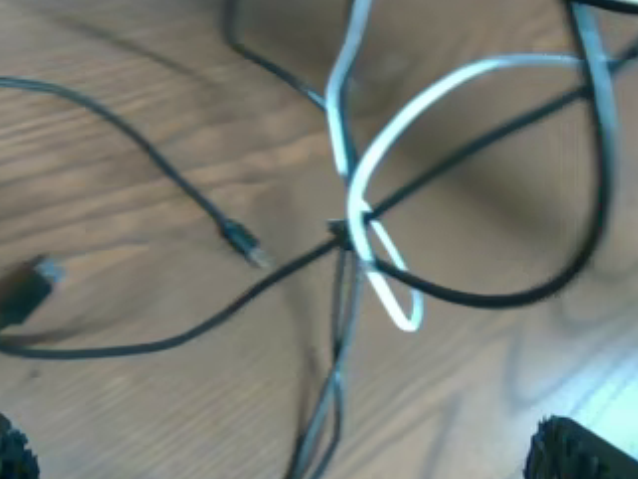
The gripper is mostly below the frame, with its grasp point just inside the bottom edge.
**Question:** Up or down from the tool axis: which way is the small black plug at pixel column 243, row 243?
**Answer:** down

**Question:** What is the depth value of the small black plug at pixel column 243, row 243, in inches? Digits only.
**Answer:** 14.9

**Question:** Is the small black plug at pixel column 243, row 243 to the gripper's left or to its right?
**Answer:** left

